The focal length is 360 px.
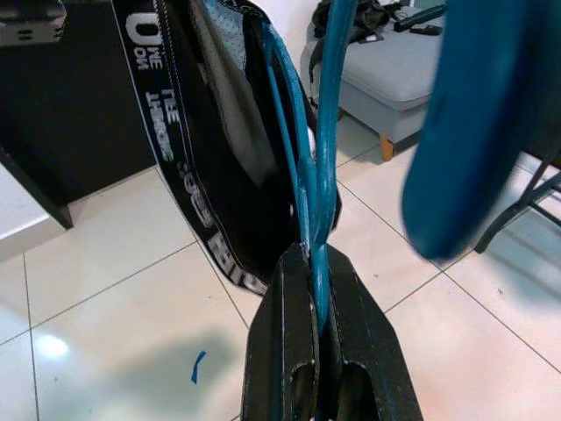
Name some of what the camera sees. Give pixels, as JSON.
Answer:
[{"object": "wires", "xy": [319, 148]}]

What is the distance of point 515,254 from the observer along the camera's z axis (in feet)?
3.01

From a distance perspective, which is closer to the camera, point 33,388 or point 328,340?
point 328,340

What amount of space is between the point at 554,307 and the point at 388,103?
0.66m

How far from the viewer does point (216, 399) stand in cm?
82.0

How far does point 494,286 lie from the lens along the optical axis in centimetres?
88.9

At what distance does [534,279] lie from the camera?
2.878 ft

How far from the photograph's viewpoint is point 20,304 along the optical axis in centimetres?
104.7

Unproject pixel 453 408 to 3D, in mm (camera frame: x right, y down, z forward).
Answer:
(375, 436, 753)

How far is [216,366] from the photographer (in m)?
0.86

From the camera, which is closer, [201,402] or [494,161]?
[494,161]

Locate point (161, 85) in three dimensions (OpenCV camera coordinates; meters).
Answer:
(-0.051, -0.052, 0.157)

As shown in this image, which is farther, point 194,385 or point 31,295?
point 31,295

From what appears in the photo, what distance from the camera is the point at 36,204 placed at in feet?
3.68

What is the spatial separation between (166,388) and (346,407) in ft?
3.04

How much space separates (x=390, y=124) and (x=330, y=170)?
1.09 metres

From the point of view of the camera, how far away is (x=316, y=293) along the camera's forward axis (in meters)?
0.07

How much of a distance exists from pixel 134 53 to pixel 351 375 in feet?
0.48
